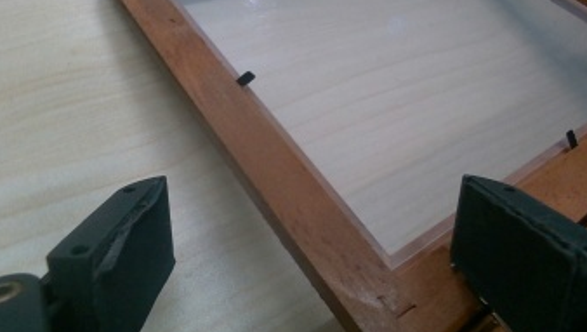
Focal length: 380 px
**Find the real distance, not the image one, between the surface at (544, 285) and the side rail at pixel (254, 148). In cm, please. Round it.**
7

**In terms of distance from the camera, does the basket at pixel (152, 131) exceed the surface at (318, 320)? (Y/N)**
no basket visible

